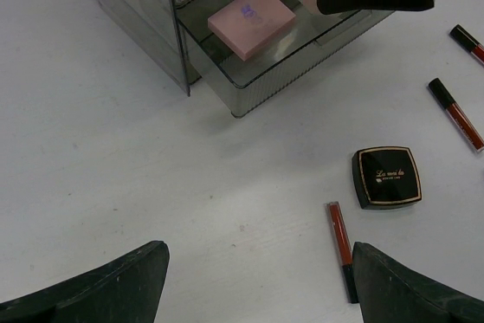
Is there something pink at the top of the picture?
Yes, a pink box.
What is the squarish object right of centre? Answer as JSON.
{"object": "black compact with gold trim"}
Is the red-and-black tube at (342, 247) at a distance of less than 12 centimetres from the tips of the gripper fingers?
No.
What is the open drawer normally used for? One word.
Storage
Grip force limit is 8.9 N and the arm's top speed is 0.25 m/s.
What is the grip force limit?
The grip force limit is 8.9 N.
